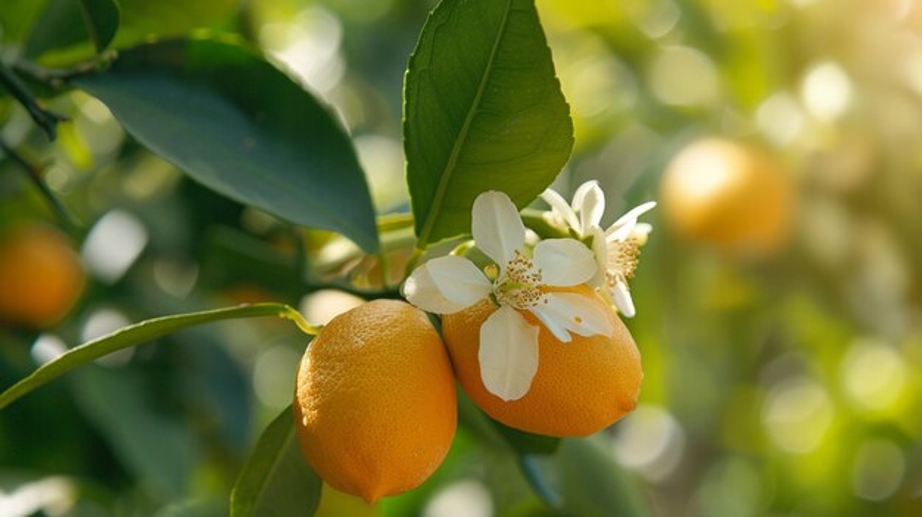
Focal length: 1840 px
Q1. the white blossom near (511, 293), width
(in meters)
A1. About 0.046 m.

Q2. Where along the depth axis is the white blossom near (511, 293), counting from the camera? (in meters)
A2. About 0.528 m.

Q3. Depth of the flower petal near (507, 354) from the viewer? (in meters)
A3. About 0.512 m.

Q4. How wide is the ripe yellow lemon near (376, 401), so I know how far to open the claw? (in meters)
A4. About 0.056 m.

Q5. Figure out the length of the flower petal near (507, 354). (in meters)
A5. About 0.026 m.

